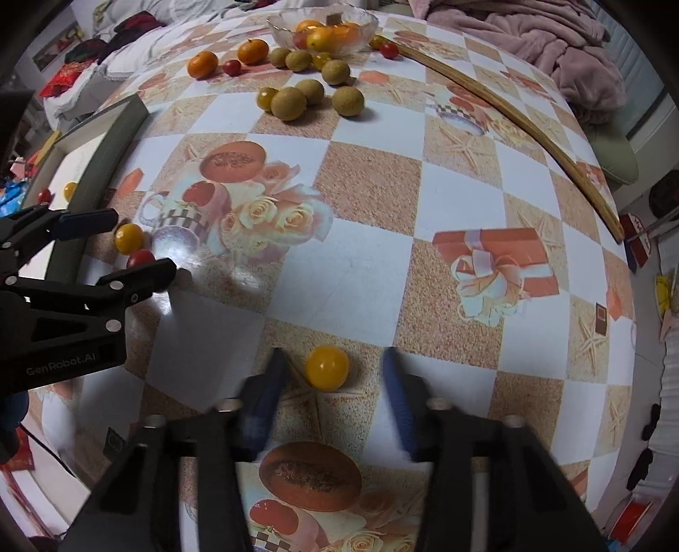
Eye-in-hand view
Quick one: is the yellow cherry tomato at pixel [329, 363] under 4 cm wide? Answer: yes
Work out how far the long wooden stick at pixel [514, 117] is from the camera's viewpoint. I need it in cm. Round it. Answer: 17
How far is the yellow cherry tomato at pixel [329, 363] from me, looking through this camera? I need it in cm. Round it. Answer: 11
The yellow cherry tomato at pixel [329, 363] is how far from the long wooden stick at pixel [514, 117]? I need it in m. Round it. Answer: 0.28
